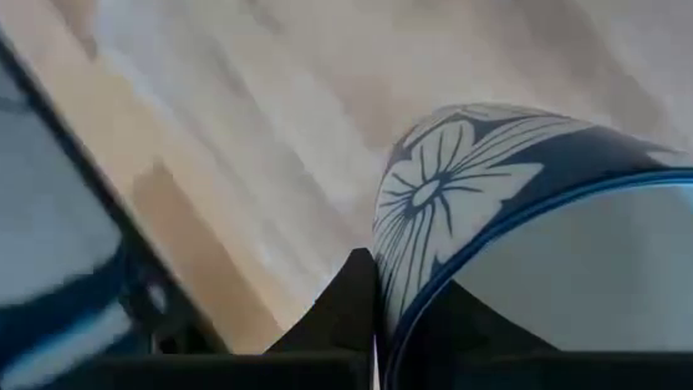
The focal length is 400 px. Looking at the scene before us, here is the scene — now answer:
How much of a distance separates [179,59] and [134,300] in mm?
183

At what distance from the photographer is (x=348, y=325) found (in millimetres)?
64

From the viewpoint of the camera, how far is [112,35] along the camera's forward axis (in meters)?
0.292

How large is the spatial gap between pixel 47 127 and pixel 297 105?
8.44 inches

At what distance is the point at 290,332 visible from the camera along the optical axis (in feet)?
0.207

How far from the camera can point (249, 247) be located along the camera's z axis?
28.4cm

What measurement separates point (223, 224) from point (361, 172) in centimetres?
10.8

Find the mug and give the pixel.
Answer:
(539, 224)

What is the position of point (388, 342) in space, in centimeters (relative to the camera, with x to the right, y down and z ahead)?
(0.8, 2.7, 7.5)

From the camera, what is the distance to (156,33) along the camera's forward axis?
28.2 cm

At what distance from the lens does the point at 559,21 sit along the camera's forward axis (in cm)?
21.3

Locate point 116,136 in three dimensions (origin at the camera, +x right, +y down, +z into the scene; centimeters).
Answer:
(-17.3, -4.4, 30.3)

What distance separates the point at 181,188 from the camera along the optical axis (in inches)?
11.56

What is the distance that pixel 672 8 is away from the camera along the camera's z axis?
199 millimetres

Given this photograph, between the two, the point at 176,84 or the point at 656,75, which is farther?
the point at 176,84

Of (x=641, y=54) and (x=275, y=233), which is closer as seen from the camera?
(x=641, y=54)

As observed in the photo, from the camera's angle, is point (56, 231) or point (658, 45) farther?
point (56, 231)

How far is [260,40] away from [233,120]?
0.055 meters
